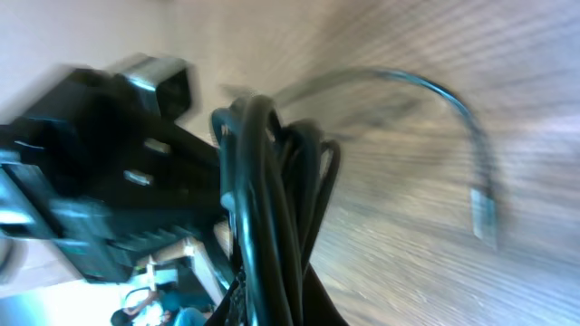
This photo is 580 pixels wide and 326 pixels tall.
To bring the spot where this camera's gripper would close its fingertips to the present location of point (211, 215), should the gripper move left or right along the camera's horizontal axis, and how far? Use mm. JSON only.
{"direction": "left", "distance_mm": 36}

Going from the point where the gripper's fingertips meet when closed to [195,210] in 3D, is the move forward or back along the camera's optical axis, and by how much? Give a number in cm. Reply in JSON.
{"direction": "forward", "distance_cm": 3.8}

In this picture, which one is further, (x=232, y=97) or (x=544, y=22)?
(x=232, y=97)

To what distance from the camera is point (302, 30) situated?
1.053 ft

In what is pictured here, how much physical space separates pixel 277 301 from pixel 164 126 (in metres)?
0.117

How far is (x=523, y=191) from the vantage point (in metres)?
0.162

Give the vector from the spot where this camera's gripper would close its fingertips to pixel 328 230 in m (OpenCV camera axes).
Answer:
(0.044, 0.039, 0.219)

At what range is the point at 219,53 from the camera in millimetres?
542

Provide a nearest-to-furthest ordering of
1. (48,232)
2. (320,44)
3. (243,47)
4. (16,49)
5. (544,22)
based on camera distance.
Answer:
1. (48,232)
2. (544,22)
3. (320,44)
4. (243,47)
5. (16,49)

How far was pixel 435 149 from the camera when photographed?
20.3cm

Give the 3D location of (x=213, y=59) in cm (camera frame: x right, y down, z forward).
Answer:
(-14.5, -20.0, 57.4)

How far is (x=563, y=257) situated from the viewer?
0.150 meters

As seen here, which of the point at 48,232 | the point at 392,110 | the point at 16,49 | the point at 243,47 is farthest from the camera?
the point at 16,49

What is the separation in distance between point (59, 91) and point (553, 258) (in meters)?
0.250

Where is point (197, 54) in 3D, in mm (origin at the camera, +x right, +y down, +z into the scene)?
(-206, -243, 667)

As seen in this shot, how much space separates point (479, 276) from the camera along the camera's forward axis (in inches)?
7.30

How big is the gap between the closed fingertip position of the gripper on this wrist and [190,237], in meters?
0.071

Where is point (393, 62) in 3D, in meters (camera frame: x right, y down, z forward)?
(0.081, -0.076, 0.225)

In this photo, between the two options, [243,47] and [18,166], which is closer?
[18,166]

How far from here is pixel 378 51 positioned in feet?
0.775

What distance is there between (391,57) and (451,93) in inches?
2.26

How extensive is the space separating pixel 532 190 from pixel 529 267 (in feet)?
0.143

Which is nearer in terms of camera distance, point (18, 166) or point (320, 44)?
point (18, 166)

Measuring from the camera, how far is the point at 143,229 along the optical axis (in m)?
0.129

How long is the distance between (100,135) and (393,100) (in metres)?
0.196

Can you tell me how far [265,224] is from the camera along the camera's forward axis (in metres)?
0.071

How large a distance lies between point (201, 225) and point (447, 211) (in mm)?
162
